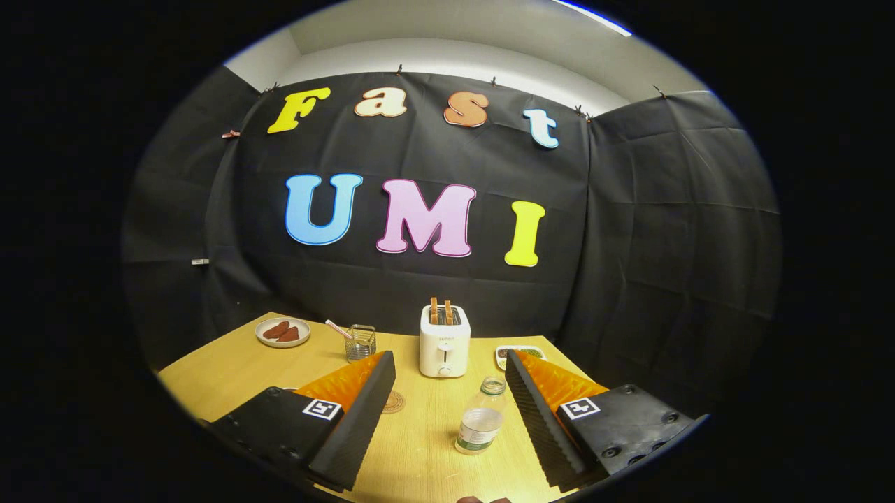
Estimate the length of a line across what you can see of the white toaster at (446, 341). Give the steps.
Physical size ≈ 11.7 cm
Edges: (419, 341), (469, 341)
Size in the image = 469 - 419 = 50 px
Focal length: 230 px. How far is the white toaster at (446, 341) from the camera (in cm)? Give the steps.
Distance from the camera = focal length * physical size / size in the image = 230 * 11.7 / 50 = 53.8 cm
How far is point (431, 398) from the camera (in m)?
0.43
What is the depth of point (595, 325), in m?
0.91
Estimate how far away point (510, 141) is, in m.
0.86
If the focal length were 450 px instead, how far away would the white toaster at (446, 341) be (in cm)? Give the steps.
Distance from the camera = focal length * physical size / size in the image = 450 * 11.7 / 50 = 105.3 cm
